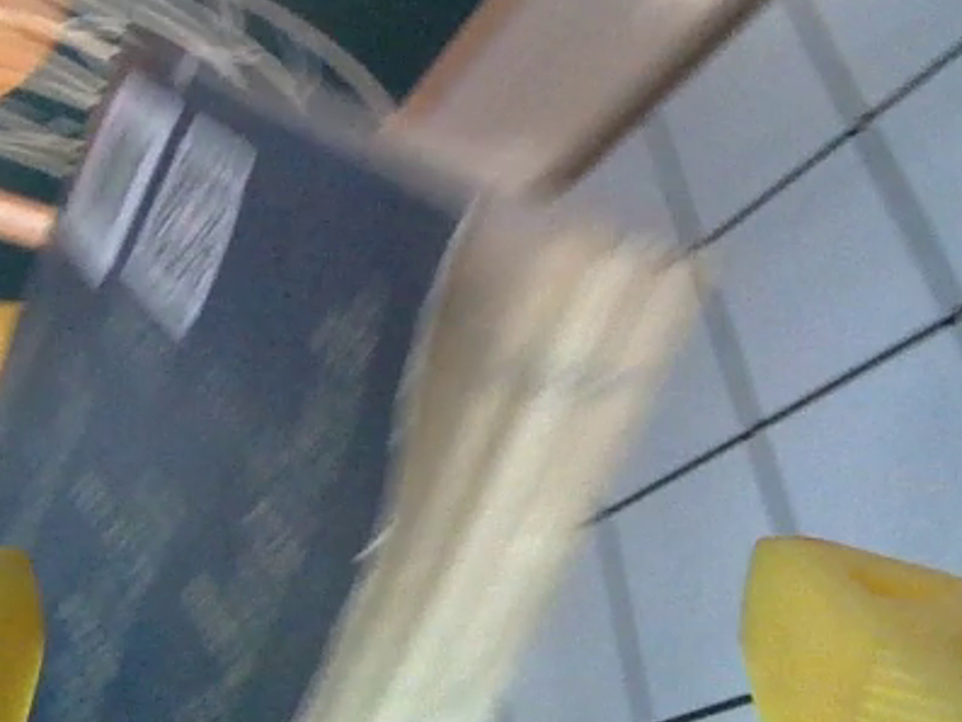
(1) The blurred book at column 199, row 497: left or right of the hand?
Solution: Left
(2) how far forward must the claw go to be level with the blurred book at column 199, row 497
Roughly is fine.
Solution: ~22 mm
